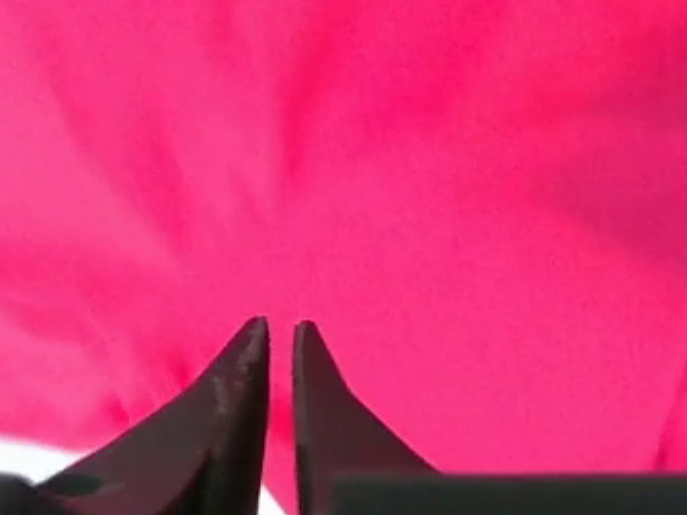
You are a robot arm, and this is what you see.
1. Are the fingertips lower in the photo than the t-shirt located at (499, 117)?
yes
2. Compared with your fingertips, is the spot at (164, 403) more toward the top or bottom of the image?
bottom
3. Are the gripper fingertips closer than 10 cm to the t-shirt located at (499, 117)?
yes
